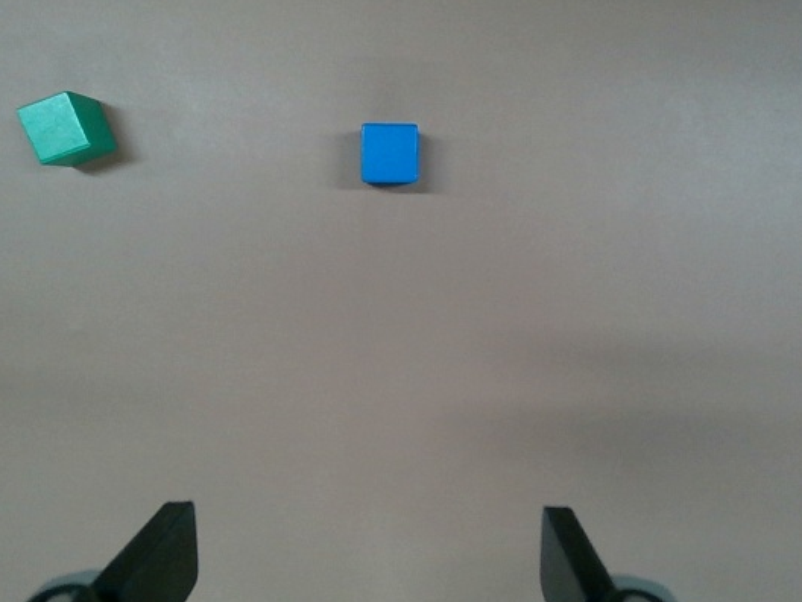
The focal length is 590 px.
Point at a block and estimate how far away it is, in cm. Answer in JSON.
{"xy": [67, 129], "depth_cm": 50.3}
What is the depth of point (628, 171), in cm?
56.7
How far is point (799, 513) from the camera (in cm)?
63.8
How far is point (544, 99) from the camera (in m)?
0.553
